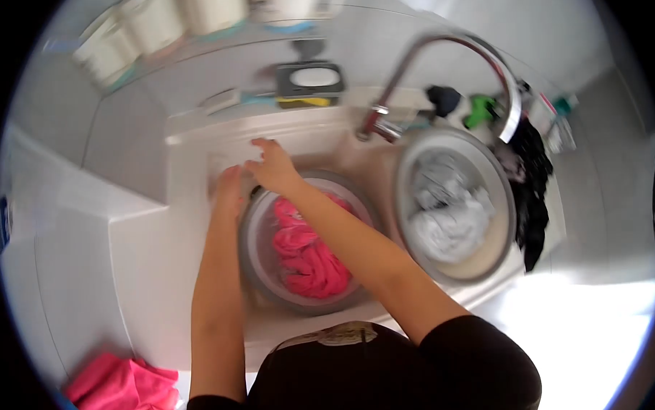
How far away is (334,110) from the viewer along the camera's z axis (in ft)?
1.624

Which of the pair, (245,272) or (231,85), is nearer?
(231,85)

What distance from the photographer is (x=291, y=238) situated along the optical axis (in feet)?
1.938

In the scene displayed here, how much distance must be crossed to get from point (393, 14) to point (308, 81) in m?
0.230

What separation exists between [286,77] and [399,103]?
0.257 metres

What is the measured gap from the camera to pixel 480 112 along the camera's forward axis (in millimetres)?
554

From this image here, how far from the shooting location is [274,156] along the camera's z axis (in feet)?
1.156

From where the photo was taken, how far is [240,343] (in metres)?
0.275

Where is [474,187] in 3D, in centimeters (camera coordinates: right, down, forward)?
(39.5, -4.9, 49.9)

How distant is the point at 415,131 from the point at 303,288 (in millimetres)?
493

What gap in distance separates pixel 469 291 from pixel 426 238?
23.6cm

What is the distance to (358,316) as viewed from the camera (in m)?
0.481

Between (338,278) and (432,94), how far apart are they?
0.593m

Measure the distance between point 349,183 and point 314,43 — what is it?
1.497ft

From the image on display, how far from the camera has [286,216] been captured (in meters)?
0.610

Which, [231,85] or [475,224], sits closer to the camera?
[231,85]

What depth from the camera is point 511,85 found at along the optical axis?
17.1 centimetres

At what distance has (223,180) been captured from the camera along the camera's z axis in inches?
15.73

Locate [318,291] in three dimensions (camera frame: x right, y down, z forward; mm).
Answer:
(-24, 232, 566)

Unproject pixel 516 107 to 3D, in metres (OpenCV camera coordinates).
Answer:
(0.239, -0.125, 0.185)
